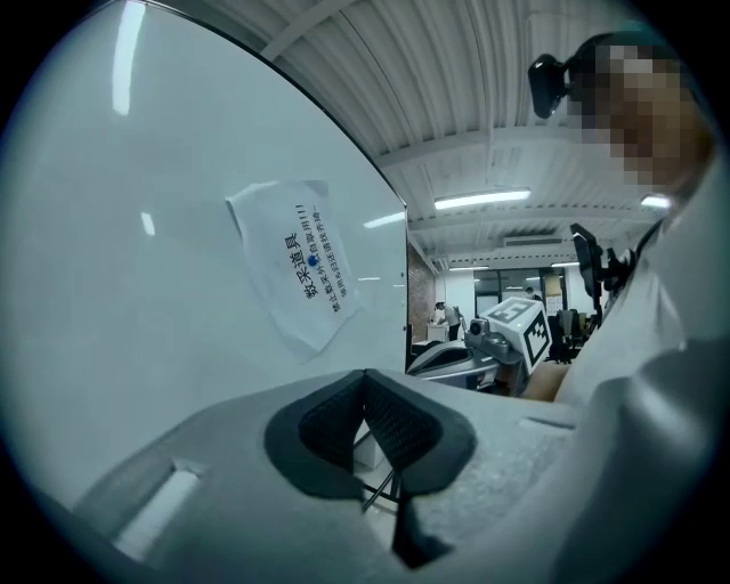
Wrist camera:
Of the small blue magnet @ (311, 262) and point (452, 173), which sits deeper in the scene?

Point (452, 173)

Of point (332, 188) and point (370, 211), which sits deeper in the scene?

Point (370, 211)

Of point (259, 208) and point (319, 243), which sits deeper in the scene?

Point (319, 243)

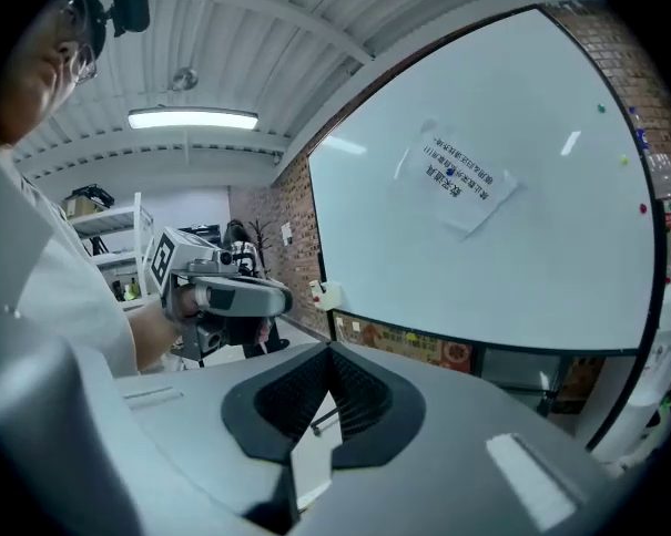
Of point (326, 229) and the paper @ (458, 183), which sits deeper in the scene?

Point (326, 229)

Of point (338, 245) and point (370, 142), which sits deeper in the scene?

Point (338, 245)

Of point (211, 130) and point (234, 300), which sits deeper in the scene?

Point (211, 130)

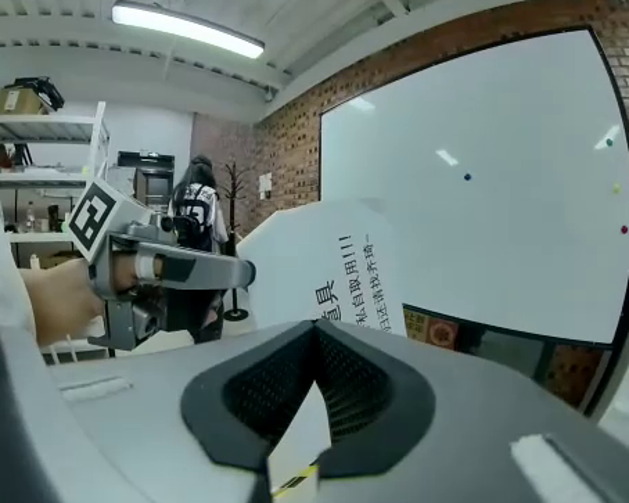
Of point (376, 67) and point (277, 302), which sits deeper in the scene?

Point (376, 67)

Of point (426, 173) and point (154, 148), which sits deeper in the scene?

Point (154, 148)

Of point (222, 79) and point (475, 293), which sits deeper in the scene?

Point (222, 79)

